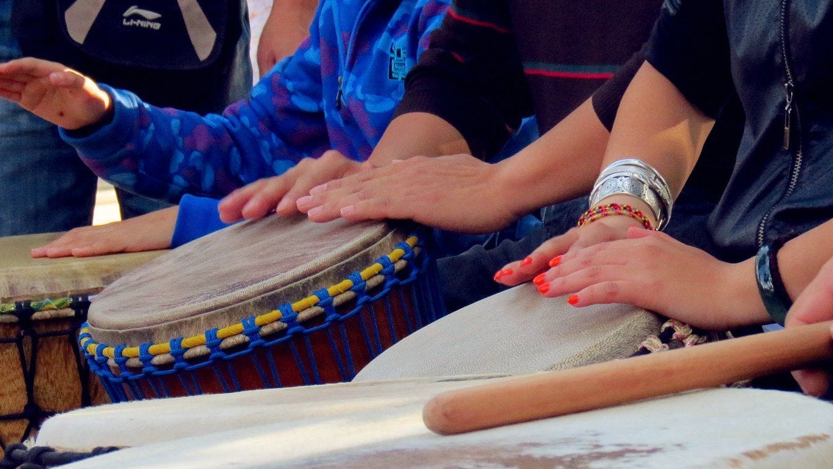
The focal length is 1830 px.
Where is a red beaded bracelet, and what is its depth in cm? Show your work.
Position in the image: (614, 211)
Edge pixels: (580, 215), (648, 216)
Size in pixels = sqrt((648 - 580)^2 + (216 - 215)^2) = 68 px
Physical size ≈ 5.4 cm
Distance from the camera = focal length * physical size / size in pixels = 1830 * 5.4 / 68 = 145.3 cm
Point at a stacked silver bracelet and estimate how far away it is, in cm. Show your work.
Position in the image: (634, 186)
Edge pixels: (599, 175), (674, 201)
Size in pixels = sqrt((674 - 599)^2 + (201 - 175)^2) = 79 px
Physical size ≈ 6.4 cm
Distance from the camera = focal length * physical size / size in pixels = 1830 * 6.4 / 79 = 148.3 cm
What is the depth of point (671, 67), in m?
1.510
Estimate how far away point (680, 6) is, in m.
1.481
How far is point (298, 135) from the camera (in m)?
2.103
